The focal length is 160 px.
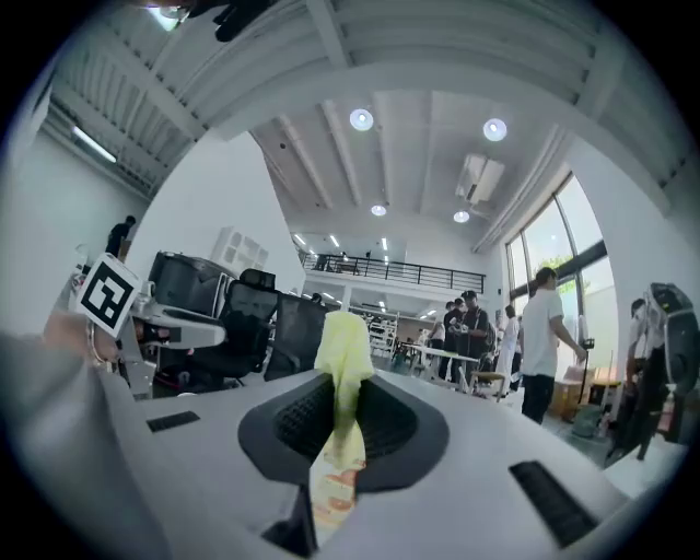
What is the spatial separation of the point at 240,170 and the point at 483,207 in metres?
6.592

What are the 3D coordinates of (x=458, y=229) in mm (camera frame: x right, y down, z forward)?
(4300, -2275, 5663)

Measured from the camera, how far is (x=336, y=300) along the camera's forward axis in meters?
6.719

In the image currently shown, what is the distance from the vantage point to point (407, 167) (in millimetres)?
4608

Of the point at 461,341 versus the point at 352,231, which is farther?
the point at 352,231

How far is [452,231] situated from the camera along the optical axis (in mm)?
5753

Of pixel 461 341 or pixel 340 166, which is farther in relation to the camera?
pixel 340 166

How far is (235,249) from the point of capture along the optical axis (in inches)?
93.60

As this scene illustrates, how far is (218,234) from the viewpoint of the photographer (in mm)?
2127

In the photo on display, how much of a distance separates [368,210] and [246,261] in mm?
5573

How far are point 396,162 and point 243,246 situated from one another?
5.141 metres

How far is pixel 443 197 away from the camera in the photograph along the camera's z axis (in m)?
5.050

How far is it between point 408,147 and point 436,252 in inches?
148.59

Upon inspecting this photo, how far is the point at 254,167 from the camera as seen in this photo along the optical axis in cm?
241.8

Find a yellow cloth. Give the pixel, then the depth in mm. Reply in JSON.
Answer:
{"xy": [342, 347], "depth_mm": 99}

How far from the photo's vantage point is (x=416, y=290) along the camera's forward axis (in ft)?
18.891

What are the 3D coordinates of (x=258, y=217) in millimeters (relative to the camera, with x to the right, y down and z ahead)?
(-1780, -1353, 2839)

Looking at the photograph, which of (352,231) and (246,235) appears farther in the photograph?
(352,231)
